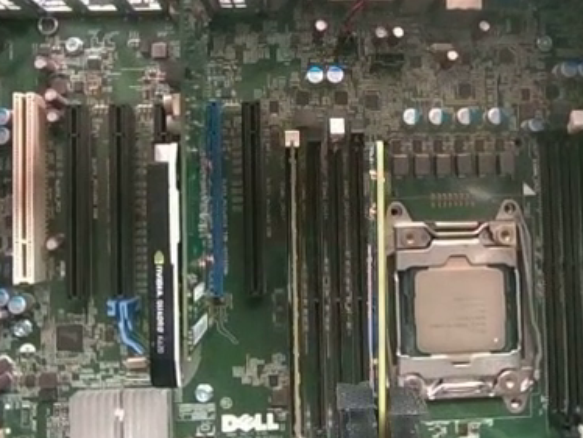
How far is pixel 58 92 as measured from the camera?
0.29 metres

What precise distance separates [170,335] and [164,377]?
16mm

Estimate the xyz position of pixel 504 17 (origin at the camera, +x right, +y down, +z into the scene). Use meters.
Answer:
(0.106, -0.100, 0.294)

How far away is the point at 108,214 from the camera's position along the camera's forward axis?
0.30m

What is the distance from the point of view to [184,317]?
0.23 meters

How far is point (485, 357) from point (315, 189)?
11.3 centimetres

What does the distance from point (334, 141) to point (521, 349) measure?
0.14 meters

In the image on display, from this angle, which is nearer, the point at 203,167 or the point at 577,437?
the point at 203,167

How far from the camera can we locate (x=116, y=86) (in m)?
0.30

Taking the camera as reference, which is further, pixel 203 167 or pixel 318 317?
pixel 318 317

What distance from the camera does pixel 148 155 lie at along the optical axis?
11.61 inches

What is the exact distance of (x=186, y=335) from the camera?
0.748 feet

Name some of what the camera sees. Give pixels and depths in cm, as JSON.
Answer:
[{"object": "CPU socket", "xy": [459, 310], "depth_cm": 29.0}]

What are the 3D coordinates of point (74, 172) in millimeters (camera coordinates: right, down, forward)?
(-99, -22, 289)

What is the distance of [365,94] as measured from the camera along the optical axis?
11.63 inches

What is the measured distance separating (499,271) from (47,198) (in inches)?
8.46

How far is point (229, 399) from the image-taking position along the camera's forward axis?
299 millimetres
